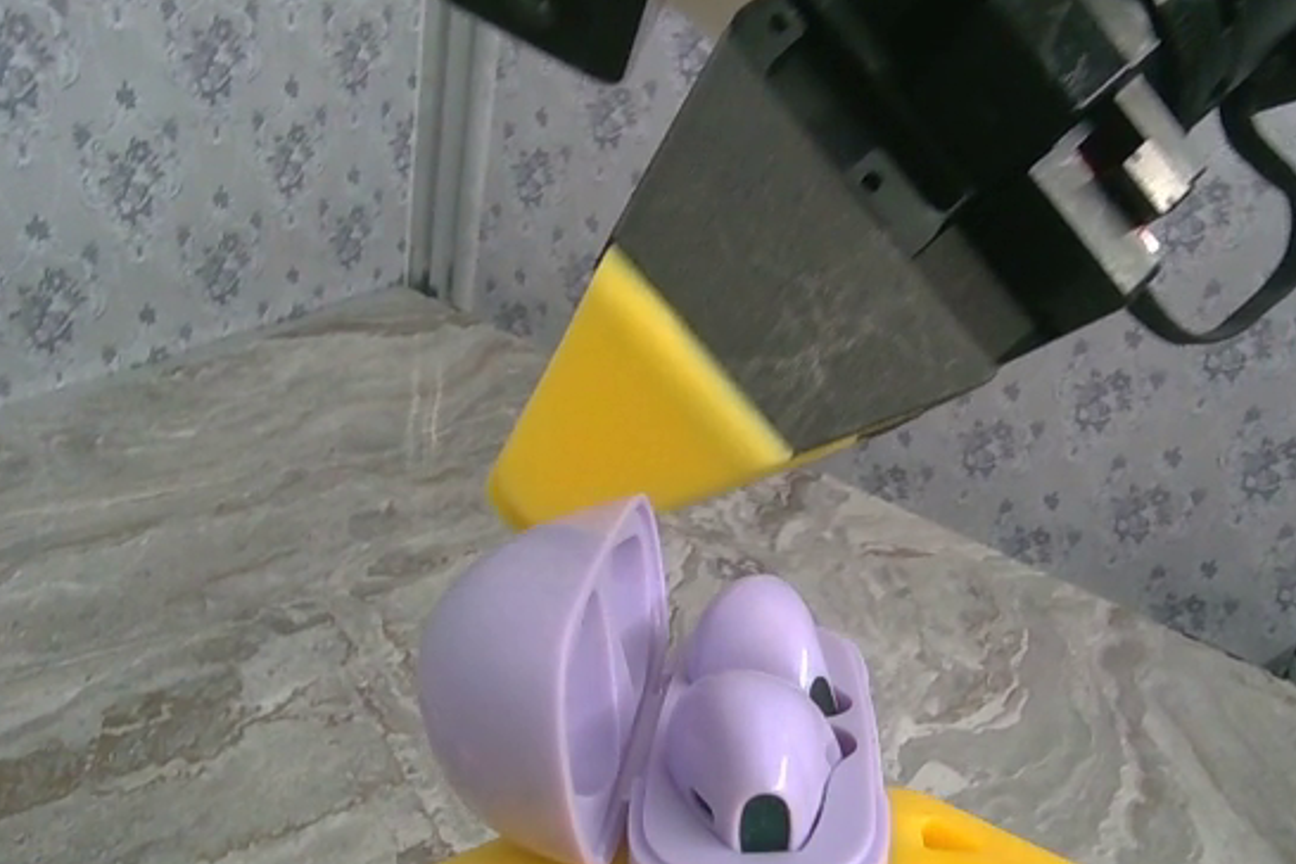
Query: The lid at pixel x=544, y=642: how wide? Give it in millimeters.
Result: 20mm
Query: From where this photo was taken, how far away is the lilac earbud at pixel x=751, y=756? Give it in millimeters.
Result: Roughly 66mm from the viewpoint.
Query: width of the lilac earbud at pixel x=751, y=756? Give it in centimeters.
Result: My estimate is 1.3cm.
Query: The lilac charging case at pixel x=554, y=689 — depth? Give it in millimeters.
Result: That's 64mm.
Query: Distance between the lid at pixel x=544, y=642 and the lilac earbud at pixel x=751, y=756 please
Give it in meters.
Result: Around 0.017m, point to point.
